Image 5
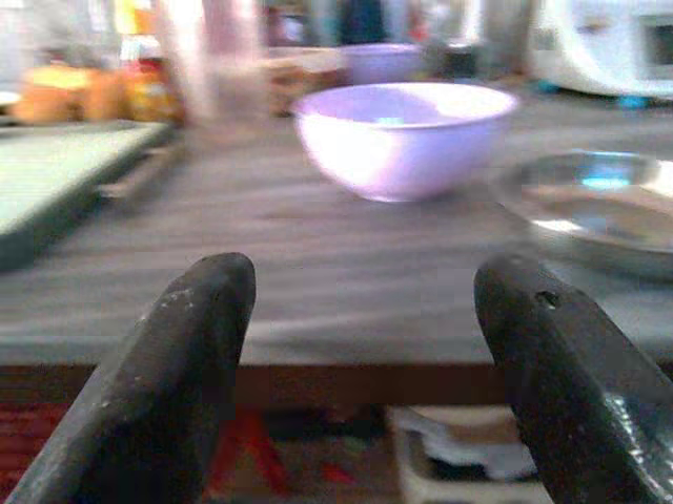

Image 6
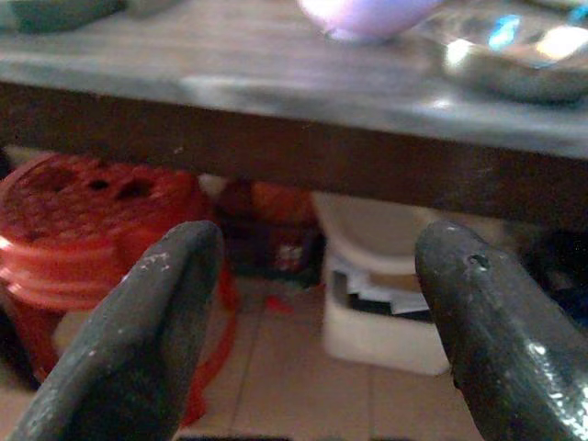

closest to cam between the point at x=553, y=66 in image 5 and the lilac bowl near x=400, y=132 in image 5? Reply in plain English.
The lilac bowl near x=400, y=132 in image 5, by the look of it.
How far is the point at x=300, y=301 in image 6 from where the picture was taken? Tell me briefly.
Estimated at 932 millimetres.
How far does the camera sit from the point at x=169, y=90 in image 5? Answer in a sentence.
I'd say 487 millimetres.
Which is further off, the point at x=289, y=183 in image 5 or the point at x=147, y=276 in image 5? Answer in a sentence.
The point at x=289, y=183 in image 5, it's more distant.
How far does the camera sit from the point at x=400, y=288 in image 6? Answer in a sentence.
It's 654 millimetres away.
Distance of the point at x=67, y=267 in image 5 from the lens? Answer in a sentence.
That's 243 millimetres.
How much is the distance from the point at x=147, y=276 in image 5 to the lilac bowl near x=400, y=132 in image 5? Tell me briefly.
156 millimetres or so.
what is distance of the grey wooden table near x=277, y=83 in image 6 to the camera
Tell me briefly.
Maybe 215 millimetres.
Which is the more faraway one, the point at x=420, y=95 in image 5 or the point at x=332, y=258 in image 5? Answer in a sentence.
The point at x=420, y=95 in image 5, it's more distant.
